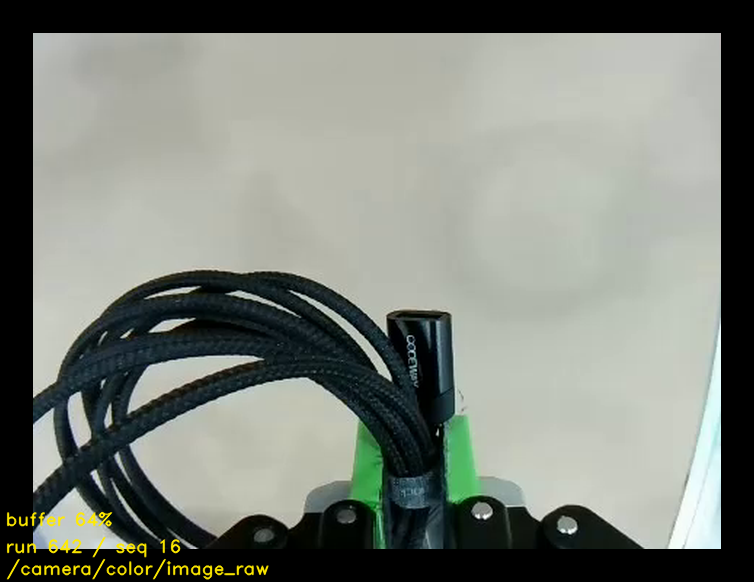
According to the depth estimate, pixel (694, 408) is three hundred forty-five millimetres from the camera.
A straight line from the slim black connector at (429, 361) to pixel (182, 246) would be two hundred thirty-five millimetres long.
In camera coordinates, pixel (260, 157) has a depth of three hundred two millimetres.
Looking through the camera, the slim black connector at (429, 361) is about one hundred thirty-five millimetres away.
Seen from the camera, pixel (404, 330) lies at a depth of one hundred thirty-five millimetres.
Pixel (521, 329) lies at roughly three hundred thirty millimetres from the camera.
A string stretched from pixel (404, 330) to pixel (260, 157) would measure two hundred five millimetres.
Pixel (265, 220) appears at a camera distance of three hundred fourteen millimetres.
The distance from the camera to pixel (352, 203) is three hundred nine millimetres.
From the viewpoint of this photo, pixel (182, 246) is three hundred twenty millimetres away.
